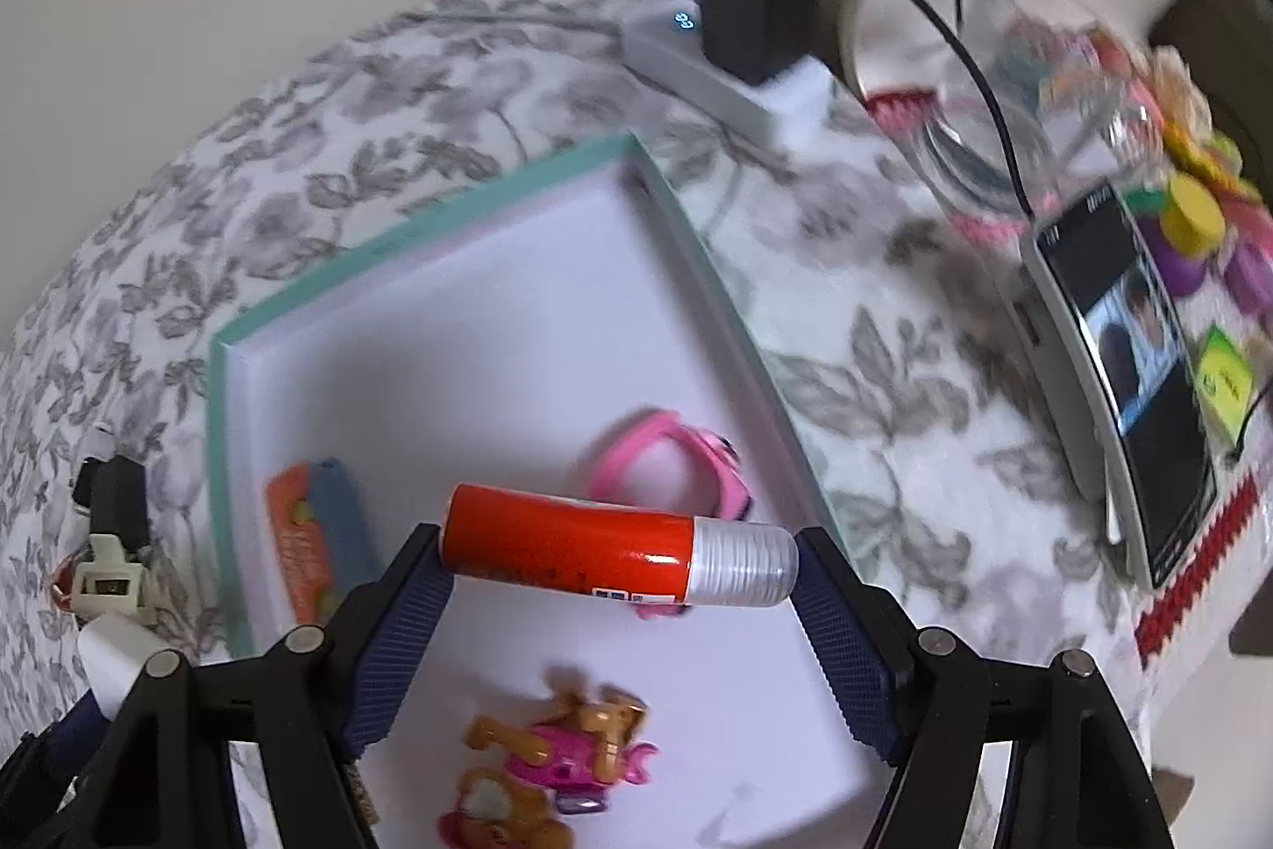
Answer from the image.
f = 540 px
Q1. the red glue stick how wide
A1. roughly 1.9 cm

Q2. I need to know which of the red glue stick and the tray is farther from the camera.
A2. the tray

Q3. Compute the depth of the pink watch in camera coordinates.
A3. roughly 18.8 cm

Q4. which is deeper the white power strip or the round pink toy
A4. the white power strip

